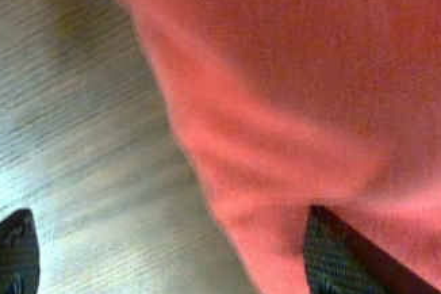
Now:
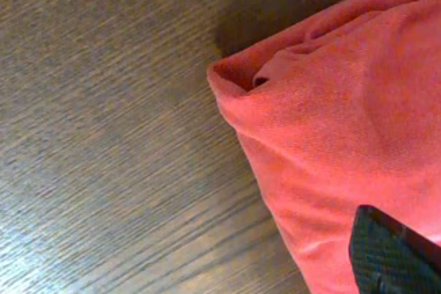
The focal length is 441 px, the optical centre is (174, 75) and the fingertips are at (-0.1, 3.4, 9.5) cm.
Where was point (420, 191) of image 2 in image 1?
out of view
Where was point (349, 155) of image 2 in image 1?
[320, 47]
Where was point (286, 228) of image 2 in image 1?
[204, 172]
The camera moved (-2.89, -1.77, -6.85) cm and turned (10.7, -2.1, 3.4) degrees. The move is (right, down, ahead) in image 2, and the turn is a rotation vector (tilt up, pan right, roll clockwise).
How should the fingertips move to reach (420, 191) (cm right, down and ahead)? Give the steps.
In image 1: out of view, so can't triangulate
Depth ≈ 13.6 cm
Right of the camera = (x − centre x) × depth / focal length = (420 − 174) × 13.6 / 441 = 7.6 cm
Down from the camera = (y − centre y) × depth / focal length = (191 − 75) × 13.6 / 441 = 3.6 cm
Offset = (right, down, depth) − fingertips = (7.6, 3.6, 13.6) − (-0.1, 3.4, 9.5) = (7.7, 0.2, 4.1) cm
If I closed now, would that point be between the fingertips? no
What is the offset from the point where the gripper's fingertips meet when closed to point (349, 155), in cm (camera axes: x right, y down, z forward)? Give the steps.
In image 1: (320, 47)
Lens distortion: small
Without the rotation = (320, 47) rotated by (-10.7, 2.1, -3.4) degrees = (339, 121)
Parallax in y = 121 − 155 = -34 px
Pixels from centre = 121 − 75 = 46 px
Depth = (focal length × move down − pixels from centre × move ahead) / parallax = (441 × (-1.77) − 46 × (-6.85)) / (-34) = (-780.57 − (-315.1)) / (-34) = -465.47 / (-34) = 13.7 cm
Right of the camera = (x − centre x) × depth / focal length = (349 − 174) × 13.7 / 441 = 5.4 cm
Down from the camera = (y − centre y) × depth / focal length = (155 − 75) × 13.7 / 441 = 2.5 cm
Offset = (right, down, depth) − fingertips = (5.4, 2.5, 13.7) − (-0.1, 3.4, 9.5) = (5.5, -0.9, 4.2) cm
If I closed now, would that point be between the fingertips? no
